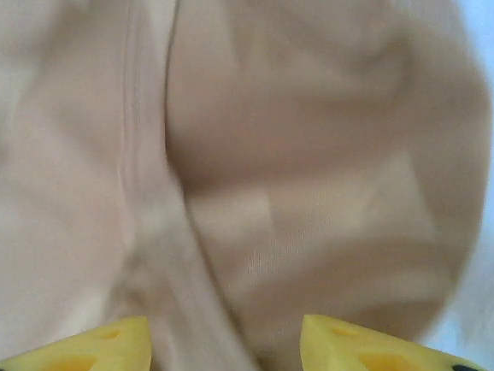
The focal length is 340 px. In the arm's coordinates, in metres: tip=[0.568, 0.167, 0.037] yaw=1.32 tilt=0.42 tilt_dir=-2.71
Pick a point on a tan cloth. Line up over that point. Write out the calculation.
Tan cloth: pixel (297, 143)
Where the gripper would land: (239, 305)
Gap right in the picture: about 0.018 m
Gap up in the picture: about 0.052 m
Picture right, in the arm's axes = (cos(yaw), sin(yaw)) = (cos(1.32), sin(1.32)) = (0.248, 0.969)
Picture up, in the arm's axes = (-sin(yaw), cos(yaw)) = (-0.969, 0.248)
Move = gap right * picture right + gap up * picture up = 0.018 * (0.248, 0.969) + 0.052 * (-0.969, 0.248) = (-0.046, 0.030) m
Goal = tip + move = (0.568, 0.167) + (-0.046, 0.030) = (0.522, 0.197) m
Distance to move = sqrt((-0.046)^2 + 0.030^2) = 0.055 m
Lined up already (within 0.02 m)? 0.055 >= 0.02, so no
